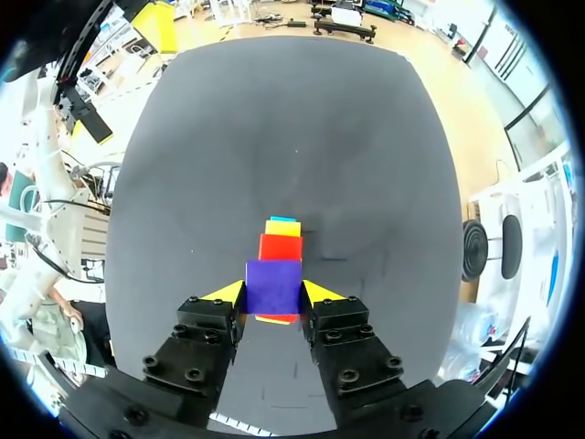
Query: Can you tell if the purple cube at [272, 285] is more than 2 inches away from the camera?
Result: yes
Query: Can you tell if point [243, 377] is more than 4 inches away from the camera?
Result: yes
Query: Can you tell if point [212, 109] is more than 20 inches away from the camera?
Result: no
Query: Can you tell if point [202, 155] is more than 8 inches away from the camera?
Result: yes
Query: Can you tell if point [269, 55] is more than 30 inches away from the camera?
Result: no
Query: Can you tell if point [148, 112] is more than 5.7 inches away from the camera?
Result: yes
